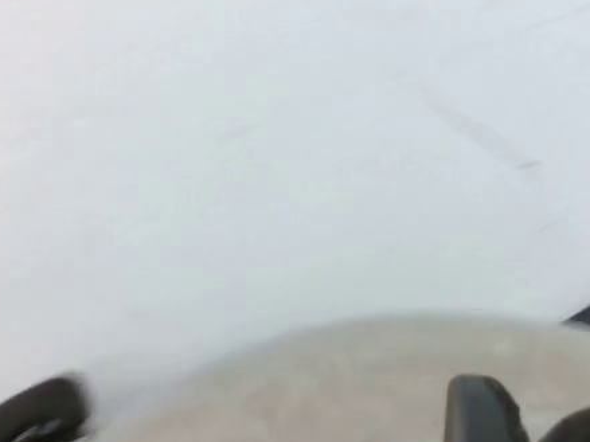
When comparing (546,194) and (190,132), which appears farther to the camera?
(546,194)

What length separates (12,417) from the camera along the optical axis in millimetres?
233

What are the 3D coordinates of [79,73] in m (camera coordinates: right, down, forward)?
(-0.069, -0.048, 0.265)

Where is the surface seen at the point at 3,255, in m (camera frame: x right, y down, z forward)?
(-0.097, 0.012, 0.274)

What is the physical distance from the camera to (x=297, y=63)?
313 millimetres

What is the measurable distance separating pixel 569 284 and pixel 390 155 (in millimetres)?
168

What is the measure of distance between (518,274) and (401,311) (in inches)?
3.17

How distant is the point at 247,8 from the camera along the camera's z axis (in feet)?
0.953

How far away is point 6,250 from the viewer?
274 mm

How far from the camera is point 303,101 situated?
1.050ft

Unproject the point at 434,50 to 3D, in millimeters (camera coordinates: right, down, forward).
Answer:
(60, -74, 351)

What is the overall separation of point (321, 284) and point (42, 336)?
4.82 inches

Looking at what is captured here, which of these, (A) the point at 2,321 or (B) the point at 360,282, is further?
(B) the point at 360,282

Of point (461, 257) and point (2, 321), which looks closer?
point (2, 321)

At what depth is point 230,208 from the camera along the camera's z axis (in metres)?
0.319

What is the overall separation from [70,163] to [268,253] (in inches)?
3.76

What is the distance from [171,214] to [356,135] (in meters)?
0.088

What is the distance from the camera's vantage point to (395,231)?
14.81 inches

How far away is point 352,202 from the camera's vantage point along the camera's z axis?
13.98 inches

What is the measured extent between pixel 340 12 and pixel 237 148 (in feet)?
0.217

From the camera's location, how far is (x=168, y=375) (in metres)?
0.328
